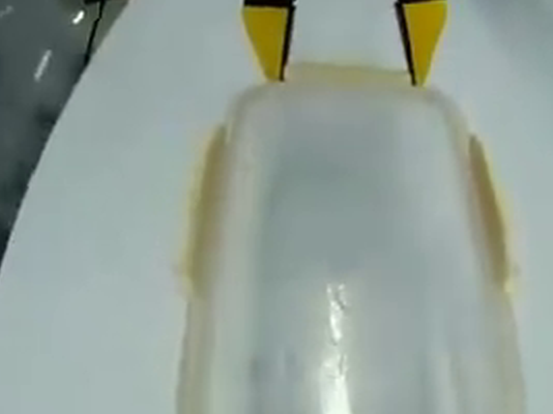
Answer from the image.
Q: From this vantage point, how far off is the point at (139, 181) (mm)? Tell me briefly.
A: The estimated depth of the point at (139, 181) from the camera is 363 mm.
Q: Tell me how far into the scene the point at (19, 280) sits, measured from the camera. [mm] Tell me briefly.
A: The distance between the lens and the point at (19, 280) is 320 mm.
Q: Give me the depth of the point at (498, 197). [mm] Tell me briefly.
A: From the viewpoint of this photo, the point at (498, 197) is 326 mm away.
Q: Estimate, in the real 3D scene, the distance from the point at (19, 280) to the point at (498, 197). [mm] Tell me briefly.
A: Taking depth into account, the point at (19, 280) and the point at (498, 197) are 401 mm apart.
